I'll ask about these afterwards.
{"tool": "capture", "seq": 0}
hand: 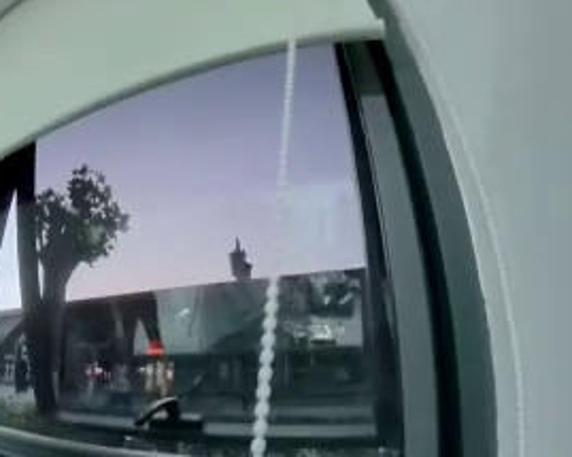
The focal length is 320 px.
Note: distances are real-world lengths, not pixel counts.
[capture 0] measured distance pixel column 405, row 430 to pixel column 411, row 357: 6 cm.
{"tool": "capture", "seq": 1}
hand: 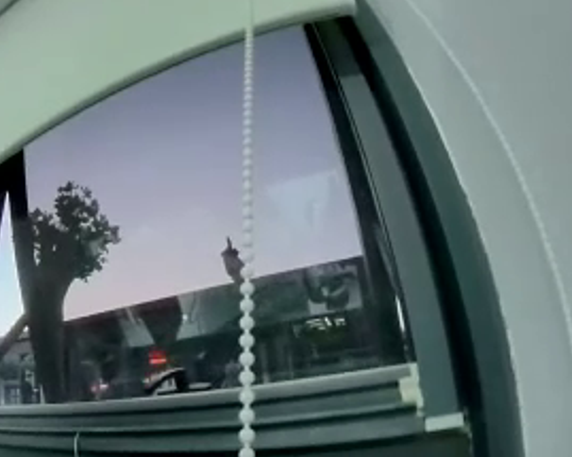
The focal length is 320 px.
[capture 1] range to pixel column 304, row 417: 25 cm.
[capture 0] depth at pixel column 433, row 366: 25 cm.
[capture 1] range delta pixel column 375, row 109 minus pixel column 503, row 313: 14 cm.
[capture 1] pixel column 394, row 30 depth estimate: 36 cm.
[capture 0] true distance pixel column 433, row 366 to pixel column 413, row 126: 24 cm.
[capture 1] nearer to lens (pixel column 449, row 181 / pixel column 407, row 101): Pixel column 449, row 181.
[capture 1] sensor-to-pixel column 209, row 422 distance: 27 cm.
